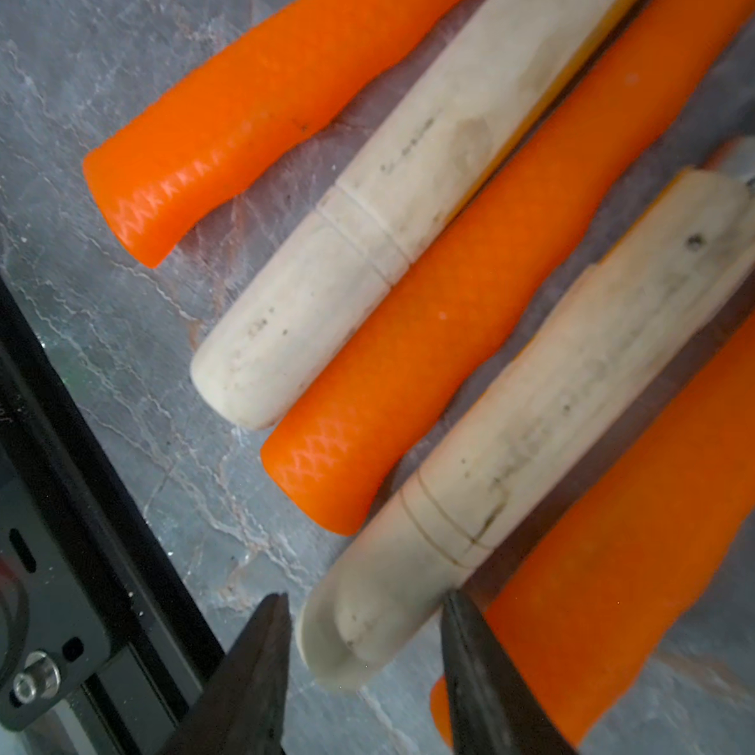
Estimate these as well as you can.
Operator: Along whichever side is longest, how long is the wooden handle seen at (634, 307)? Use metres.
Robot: 0.126 meters
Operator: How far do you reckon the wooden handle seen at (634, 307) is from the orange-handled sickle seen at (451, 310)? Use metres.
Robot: 0.034 meters
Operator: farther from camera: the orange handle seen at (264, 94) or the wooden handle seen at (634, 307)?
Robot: The orange handle
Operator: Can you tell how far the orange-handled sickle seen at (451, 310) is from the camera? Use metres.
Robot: 0.091 meters
